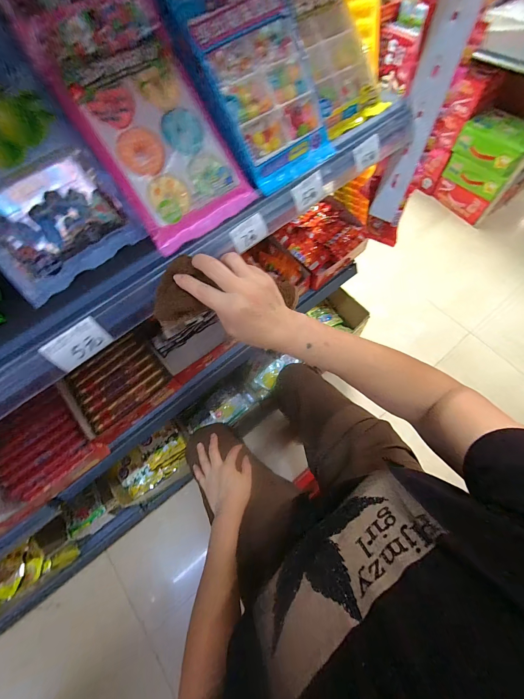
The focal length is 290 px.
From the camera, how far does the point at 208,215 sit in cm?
36.3

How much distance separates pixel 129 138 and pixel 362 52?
0.370m

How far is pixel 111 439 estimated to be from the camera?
0.594m

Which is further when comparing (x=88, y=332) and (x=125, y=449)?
(x=125, y=449)

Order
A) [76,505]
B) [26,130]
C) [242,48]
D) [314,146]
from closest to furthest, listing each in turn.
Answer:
[26,130]
[242,48]
[314,146]
[76,505]

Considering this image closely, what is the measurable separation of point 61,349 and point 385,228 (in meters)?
0.609

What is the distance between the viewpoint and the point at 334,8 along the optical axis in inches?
15.78

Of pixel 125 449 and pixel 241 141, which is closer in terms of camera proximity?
pixel 241 141

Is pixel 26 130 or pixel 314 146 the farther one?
pixel 314 146

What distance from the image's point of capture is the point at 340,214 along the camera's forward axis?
769 mm

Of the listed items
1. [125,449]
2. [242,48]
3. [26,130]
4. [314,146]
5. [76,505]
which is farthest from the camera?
[76,505]

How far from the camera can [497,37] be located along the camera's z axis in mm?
1039

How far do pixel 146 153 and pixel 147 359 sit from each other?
426mm

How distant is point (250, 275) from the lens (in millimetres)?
319

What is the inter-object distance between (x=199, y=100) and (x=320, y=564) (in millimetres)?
513

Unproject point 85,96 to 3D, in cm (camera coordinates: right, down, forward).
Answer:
(-18.4, -26.3, 30.0)

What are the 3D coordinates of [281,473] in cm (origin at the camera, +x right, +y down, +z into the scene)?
(7.5, 48.9, 113.7)

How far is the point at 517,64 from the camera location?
3.363 feet

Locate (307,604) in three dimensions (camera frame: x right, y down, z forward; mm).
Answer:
(39, 219, 248)

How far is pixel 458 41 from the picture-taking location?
1.213ft

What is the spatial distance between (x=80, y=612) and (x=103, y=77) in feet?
4.414

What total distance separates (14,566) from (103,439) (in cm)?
56.7

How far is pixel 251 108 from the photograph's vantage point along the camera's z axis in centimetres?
35.1
